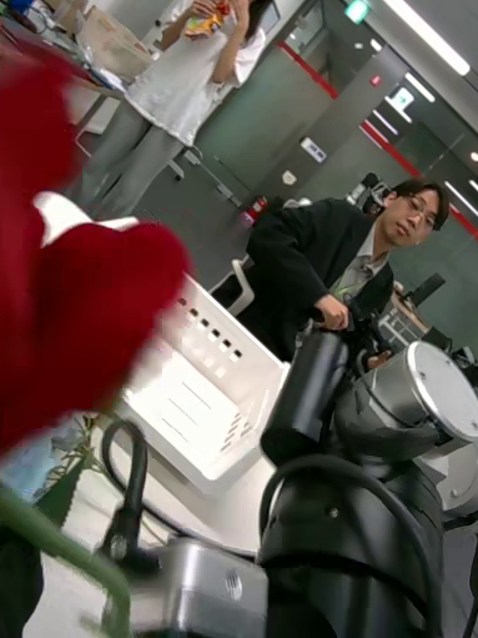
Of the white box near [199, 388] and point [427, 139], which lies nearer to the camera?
white box near [199, 388]
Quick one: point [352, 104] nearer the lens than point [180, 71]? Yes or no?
no
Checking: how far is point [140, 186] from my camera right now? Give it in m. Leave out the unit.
2.54
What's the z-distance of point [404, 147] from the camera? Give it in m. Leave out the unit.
5.00
